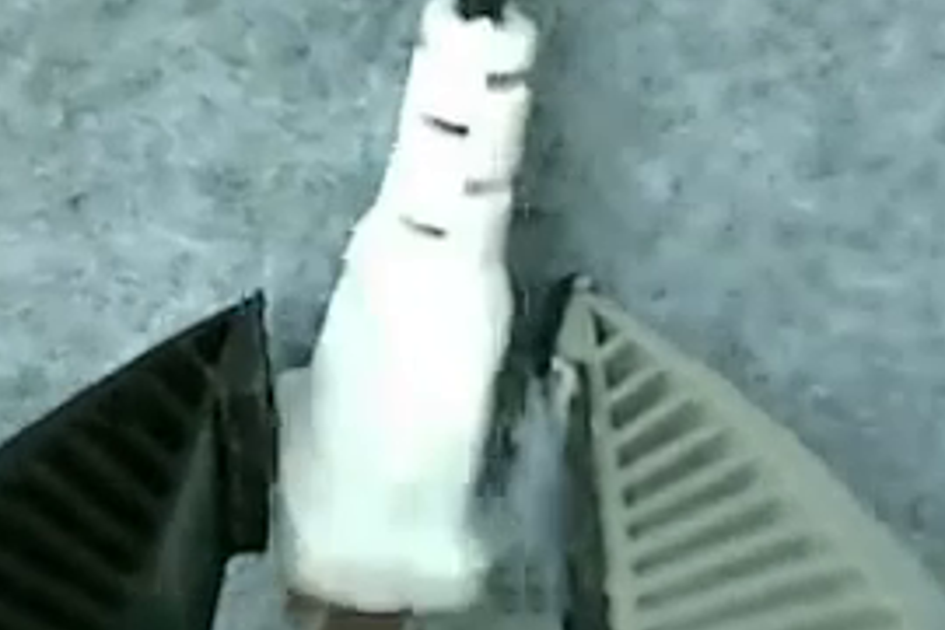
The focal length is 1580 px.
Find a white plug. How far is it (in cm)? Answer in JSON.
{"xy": [383, 432], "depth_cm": 11.3}
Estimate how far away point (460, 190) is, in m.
0.108
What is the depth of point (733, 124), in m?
0.114
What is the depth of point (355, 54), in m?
0.114
